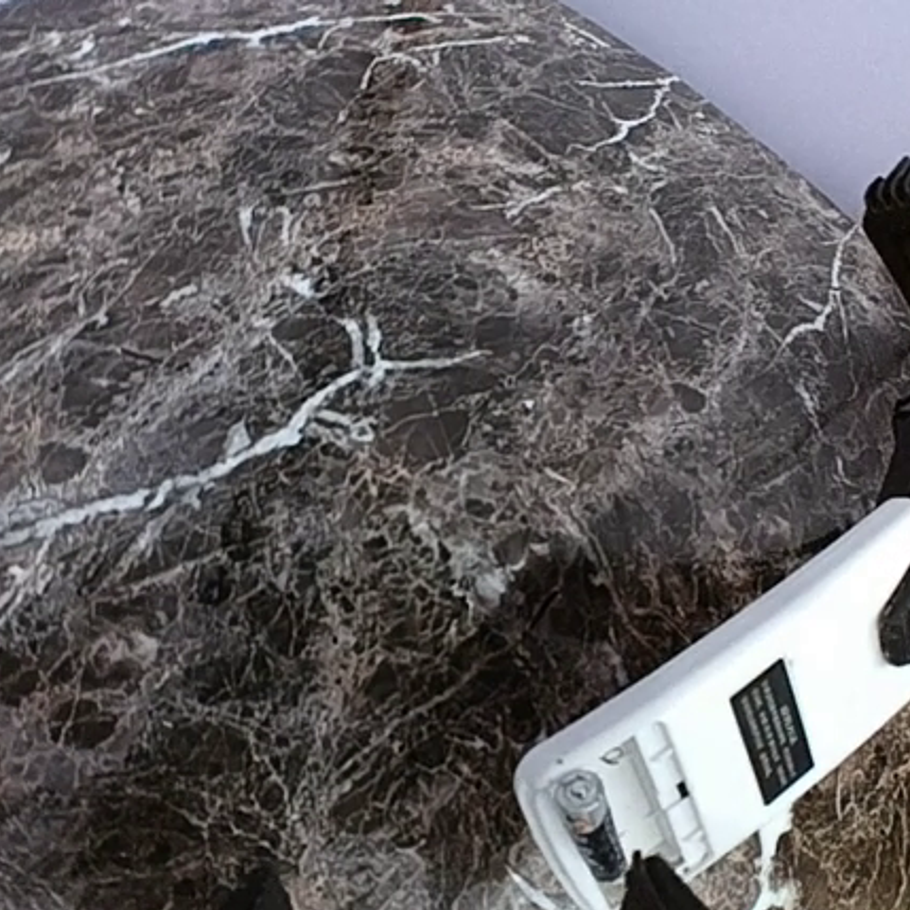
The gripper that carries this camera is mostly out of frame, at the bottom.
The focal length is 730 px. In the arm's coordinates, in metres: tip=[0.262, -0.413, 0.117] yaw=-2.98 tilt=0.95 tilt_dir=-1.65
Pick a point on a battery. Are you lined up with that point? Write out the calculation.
Battery: at (580, 796)
Spot straight below the gripper: (341, 883)
Gap right in the picture ~ 0.037 m
Gap up in the picture ~ 0.018 m
Picture right, in the arm's axes = (cos(yaw), sin(yaw)) = (cos(-2.98), sin(-2.98)) = (-0.987, -0.161)
Picture up, in the arm's axes = (-sin(yaw), cos(yaw)) = (0.161, -0.987)
Move = gap right * picture right + gap up * picture up = 0.037 * (-0.987, -0.161) + 0.018 * (0.161, -0.987) = (-0.034, -0.024) m
New position = tip + move = (0.262, -0.413) + (-0.034, -0.024) = (0.228, -0.437) m
Distance to move = sqrt((-0.034)**2 + (-0.024)**2) = 0.042 m
Lined up (within 0.02 m)? 0.042 >= 0.02, so no
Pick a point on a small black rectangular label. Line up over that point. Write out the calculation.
Small black rectangular label: at (764, 705)
Spot straight below the gripper: (341, 883)
Gap right in the picture ~ 0.083 m
Gap up in the picture ~ 0.036 m
Picture right, in the arm's axes = (cos(yaw), sin(yaw)) = (cos(-2.98), sin(-2.98)) = (-0.987, -0.161)
Picture up, in the arm's axes = (-sin(yaw), cos(yaw)) = (0.161, -0.987)
Move = gap right * picture right + gap up * picture up = 0.083 * (-0.987, -0.161) + 0.036 * (0.161, -0.987) = (-0.076, -0.049) m
New position = tip + move = (0.262, -0.413) + (-0.076, -0.049) = (0.186, -0.462) m
Distance to move = sqrt((-0.076)**2 + (-0.049)**2) = 0.090 m
Already lined up (within 0.02 m)? 0.090 >= 0.02, so no
